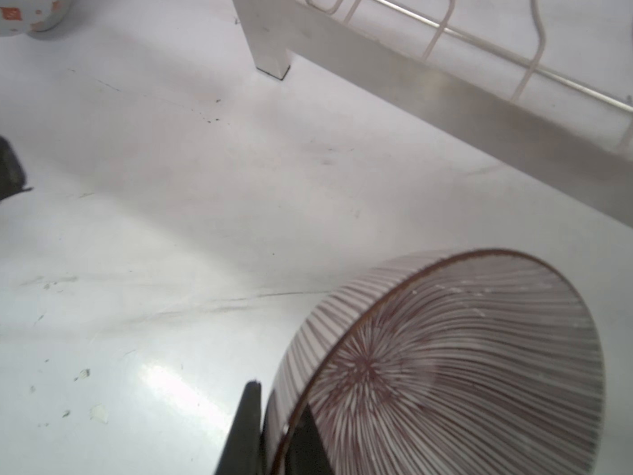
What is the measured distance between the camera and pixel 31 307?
17.3 centimetres

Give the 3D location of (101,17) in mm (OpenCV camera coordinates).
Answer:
(-158, -152, 193)

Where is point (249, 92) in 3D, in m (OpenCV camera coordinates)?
(-0.042, -0.085, 0.180)

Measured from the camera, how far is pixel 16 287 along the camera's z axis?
0.175 meters

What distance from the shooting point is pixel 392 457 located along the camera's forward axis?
131mm

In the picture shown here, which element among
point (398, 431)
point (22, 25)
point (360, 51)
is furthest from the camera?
point (22, 25)

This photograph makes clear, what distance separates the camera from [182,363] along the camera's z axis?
16.6 cm

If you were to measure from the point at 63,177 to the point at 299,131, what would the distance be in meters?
0.165

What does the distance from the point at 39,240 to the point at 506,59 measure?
0.987 ft

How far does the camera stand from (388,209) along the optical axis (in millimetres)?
169

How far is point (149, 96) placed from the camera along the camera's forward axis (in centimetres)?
18.4

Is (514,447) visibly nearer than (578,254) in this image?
Yes

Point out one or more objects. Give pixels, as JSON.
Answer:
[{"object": "striped bowl", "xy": [447, 380]}]

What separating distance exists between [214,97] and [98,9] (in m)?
0.122

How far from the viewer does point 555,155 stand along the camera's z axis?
110 millimetres

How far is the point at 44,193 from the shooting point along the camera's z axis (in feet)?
0.595

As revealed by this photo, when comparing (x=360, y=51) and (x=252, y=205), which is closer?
(x=360, y=51)

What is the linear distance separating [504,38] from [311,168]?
0.392 feet
